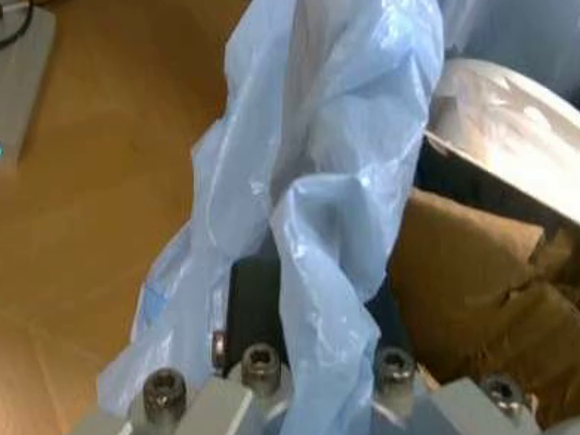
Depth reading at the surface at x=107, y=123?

Approx. 1021 millimeters

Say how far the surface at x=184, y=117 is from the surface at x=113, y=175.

Approx. 206 millimeters

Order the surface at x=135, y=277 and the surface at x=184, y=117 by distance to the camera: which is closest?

The surface at x=135, y=277

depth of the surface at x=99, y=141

Approx. 1002 millimeters

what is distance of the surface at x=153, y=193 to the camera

Approx. 1020 millimeters

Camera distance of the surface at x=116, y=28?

Approx. 1108 millimeters

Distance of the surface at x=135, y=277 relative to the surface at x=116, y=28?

Approx. 458 millimeters

